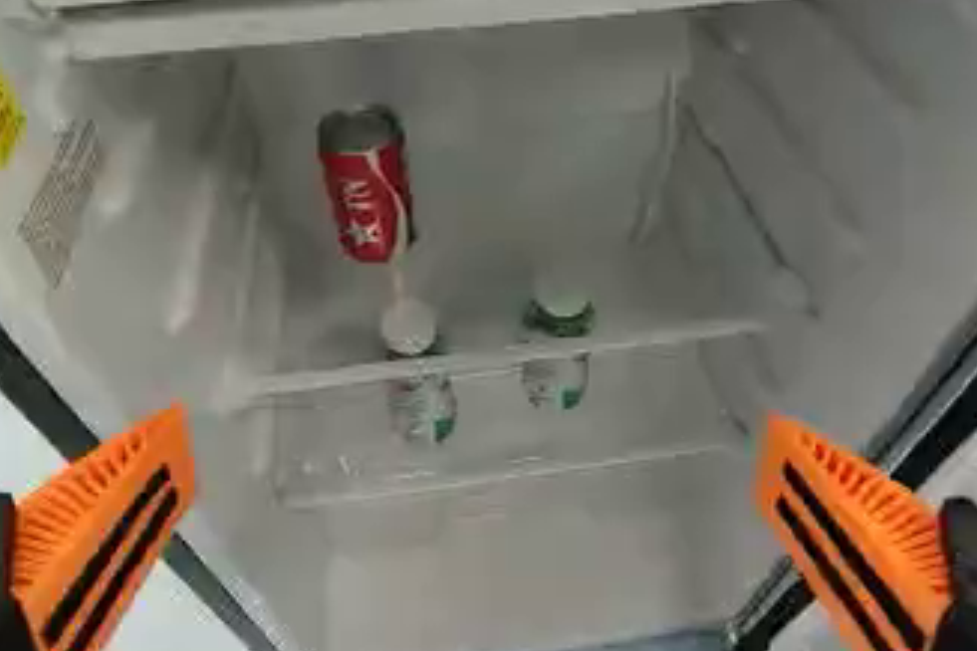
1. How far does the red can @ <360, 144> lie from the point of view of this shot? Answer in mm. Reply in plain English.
From the lens, the red can @ <360, 144> is about 464 mm away.
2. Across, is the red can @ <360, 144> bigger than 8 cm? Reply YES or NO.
NO
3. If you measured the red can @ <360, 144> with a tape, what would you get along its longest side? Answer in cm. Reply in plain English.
The longest visible dimension of the red can @ <360, 144> is 10.6 cm.
